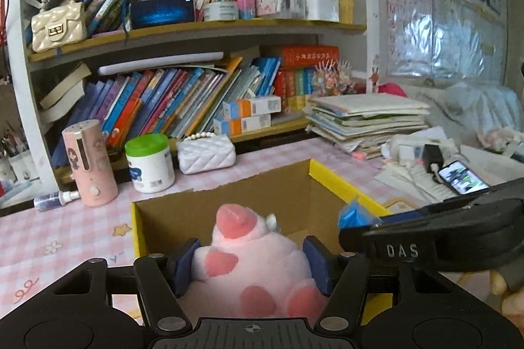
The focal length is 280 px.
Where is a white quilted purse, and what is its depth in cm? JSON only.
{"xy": [206, 154], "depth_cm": 59.3}
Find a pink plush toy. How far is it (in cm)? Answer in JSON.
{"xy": [249, 268], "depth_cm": 11.2}
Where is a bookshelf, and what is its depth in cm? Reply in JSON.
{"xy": [193, 31], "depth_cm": 58.0}
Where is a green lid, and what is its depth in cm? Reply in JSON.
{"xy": [146, 146], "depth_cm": 51.6}
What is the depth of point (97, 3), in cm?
46.8
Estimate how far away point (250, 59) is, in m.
0.726
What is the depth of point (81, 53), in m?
0.528
